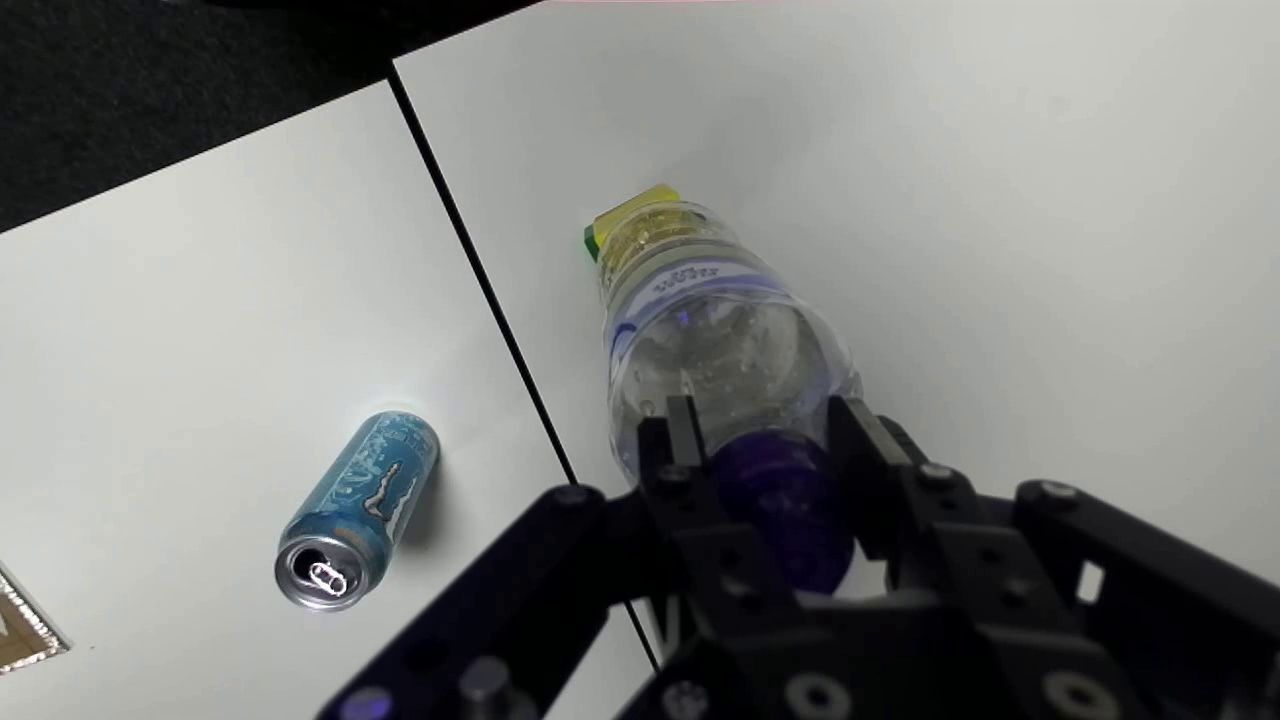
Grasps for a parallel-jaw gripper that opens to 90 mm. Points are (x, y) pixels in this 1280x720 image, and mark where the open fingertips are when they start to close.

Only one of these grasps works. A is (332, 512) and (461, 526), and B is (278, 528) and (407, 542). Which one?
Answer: B

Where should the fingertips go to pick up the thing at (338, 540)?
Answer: [[276, 509], [405, 566]]

